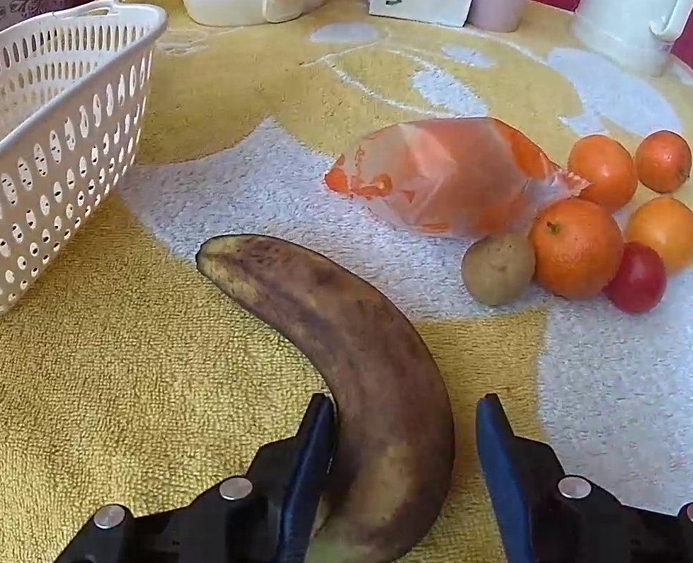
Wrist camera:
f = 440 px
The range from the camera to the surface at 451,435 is 10.9 centimeters.
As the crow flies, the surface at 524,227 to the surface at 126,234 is 16.8 centimeters.
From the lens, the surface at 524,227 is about 15.5 centimeters away.
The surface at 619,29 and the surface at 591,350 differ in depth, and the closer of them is the surface at 591,350.
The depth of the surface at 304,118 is 23.1 centimeters.
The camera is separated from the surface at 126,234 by 17.6 centimeters.
